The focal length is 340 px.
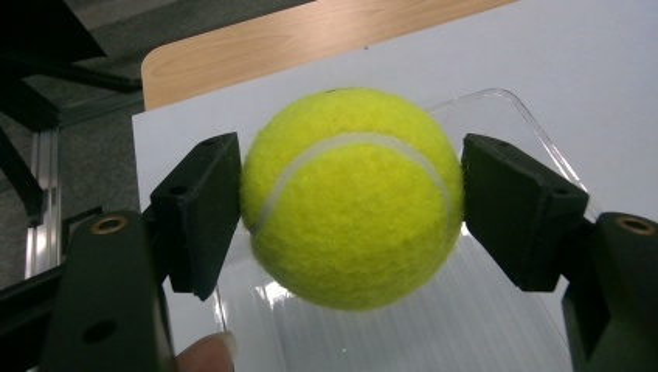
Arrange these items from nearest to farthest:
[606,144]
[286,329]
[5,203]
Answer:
[286,329], [606,144], [5,203]

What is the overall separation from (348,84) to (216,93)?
0.11 m

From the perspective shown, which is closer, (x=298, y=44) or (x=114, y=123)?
(x=298, y=44)

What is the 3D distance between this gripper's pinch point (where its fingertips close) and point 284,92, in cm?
18.5

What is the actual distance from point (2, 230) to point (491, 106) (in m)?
1.33

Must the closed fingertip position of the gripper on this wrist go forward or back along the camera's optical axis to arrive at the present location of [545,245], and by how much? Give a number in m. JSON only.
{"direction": "back", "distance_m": 0.035}

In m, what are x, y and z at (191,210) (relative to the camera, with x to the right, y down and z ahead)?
(-0.028, 0.005, 0.069)

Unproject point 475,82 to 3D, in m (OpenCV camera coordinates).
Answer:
(0.114, -0.080, 0.260)

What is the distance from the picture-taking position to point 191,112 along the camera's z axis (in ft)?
0.90

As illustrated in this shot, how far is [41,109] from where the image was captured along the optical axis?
3.478 feet

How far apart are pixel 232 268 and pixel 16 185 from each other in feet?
3.55

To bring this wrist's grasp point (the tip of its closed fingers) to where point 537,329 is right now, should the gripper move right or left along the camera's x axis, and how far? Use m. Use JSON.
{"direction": "right", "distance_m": 0.110}

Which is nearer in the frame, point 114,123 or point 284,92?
point 284,92

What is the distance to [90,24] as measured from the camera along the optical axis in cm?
136.5

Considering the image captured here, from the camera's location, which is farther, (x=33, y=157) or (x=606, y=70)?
(x=33, y=157)

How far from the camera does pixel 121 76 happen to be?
1137mm

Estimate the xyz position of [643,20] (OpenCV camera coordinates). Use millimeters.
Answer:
(256, -135, 274)

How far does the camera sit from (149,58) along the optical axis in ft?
1.10

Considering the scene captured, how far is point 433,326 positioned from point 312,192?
6.03 inches

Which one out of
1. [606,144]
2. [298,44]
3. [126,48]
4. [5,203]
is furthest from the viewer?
[126,48]

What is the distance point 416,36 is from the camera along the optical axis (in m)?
0.29

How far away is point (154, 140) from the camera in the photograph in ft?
0.87

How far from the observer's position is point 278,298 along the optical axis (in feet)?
0.66

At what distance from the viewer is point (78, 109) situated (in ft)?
3.70

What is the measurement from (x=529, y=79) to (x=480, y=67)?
0.04m

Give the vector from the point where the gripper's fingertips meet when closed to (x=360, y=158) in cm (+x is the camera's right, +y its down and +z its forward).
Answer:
(0.2, -0.1, -3.7)

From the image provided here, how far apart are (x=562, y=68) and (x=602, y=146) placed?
71 millimetres
